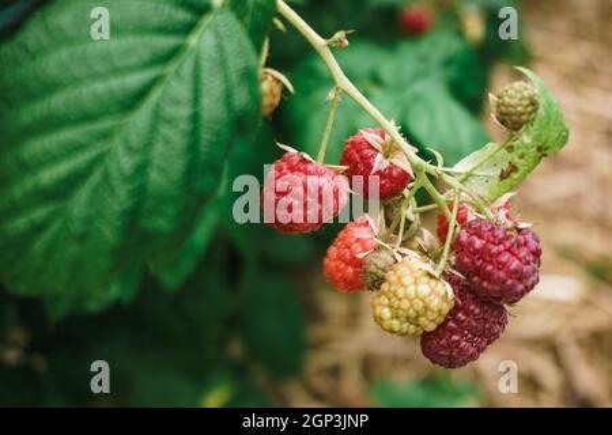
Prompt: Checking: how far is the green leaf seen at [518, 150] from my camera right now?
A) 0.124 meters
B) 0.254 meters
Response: B

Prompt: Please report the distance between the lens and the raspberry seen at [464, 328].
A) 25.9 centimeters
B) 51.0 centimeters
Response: A

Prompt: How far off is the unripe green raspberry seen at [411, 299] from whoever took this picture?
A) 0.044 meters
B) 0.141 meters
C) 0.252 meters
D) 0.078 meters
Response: C

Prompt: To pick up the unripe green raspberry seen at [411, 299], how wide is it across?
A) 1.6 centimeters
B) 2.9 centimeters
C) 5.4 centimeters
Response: A

